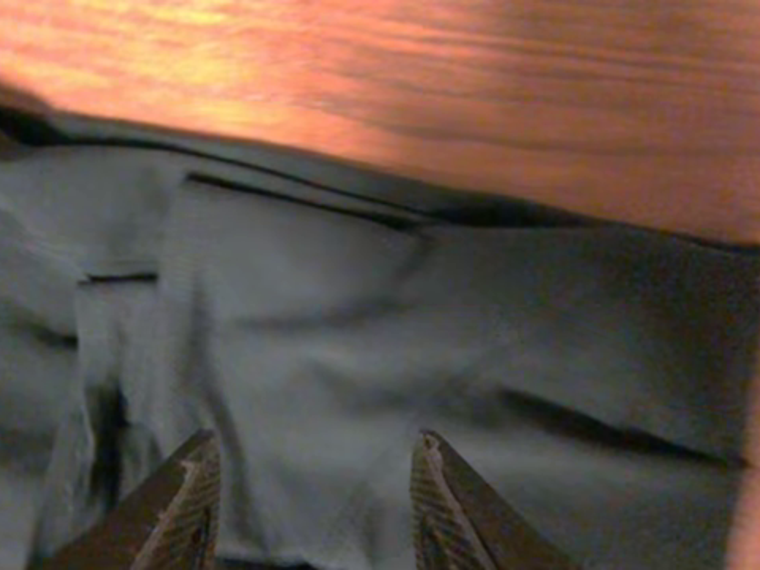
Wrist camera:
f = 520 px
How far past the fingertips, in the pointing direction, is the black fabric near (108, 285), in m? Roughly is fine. 0.11 m
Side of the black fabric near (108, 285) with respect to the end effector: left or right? Left
